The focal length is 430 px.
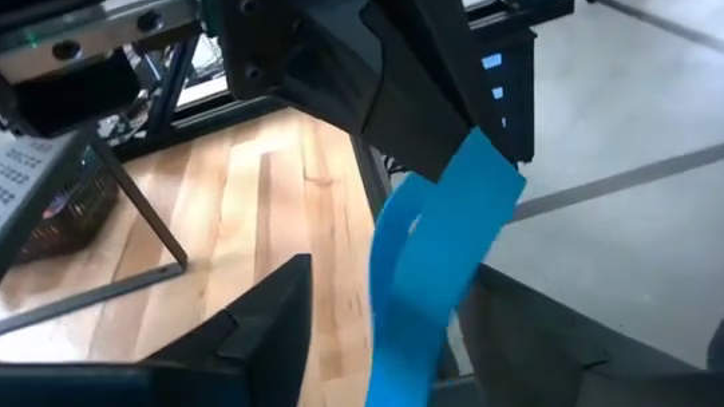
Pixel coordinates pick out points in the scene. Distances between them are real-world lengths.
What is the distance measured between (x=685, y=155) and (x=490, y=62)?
1269mm

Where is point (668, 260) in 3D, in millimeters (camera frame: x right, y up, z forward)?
(794, -148, 1148)

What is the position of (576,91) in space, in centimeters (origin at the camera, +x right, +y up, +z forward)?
(89.1, 46.6, 184.1)

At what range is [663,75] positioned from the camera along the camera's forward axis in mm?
1772

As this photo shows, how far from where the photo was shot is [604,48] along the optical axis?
2.056 meters

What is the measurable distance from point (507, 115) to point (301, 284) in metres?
0.509

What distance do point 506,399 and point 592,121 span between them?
5.995ft

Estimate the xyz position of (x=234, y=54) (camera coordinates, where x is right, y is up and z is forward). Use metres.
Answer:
(-0.034, 0.039, 0.113)

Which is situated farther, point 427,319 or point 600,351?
point 427,319

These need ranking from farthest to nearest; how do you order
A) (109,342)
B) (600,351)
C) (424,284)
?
1. (109,342)
2. (424,284)
3. (600,351)

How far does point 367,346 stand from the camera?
9.49 inches

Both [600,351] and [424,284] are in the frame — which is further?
[424,284]

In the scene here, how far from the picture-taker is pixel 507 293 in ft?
0.273

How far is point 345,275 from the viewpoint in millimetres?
286

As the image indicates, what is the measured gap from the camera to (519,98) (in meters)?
0.531

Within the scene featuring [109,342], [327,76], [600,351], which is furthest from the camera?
[109,342]

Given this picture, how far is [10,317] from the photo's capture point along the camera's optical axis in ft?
1.158

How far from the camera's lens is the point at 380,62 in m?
0.100

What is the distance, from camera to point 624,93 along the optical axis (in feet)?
5.730

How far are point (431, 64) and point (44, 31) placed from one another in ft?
0.296

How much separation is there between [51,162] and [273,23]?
17.2cm

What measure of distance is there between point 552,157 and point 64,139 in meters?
1.586

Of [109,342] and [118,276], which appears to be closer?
[109,342]
